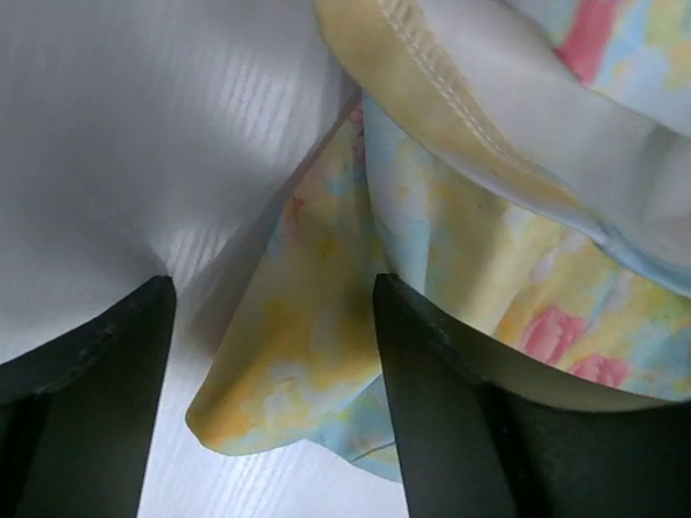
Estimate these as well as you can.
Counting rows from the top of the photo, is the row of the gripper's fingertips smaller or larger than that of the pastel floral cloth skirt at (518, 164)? Larger.
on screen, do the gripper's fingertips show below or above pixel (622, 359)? Above.
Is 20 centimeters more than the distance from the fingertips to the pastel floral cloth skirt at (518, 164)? Yes.
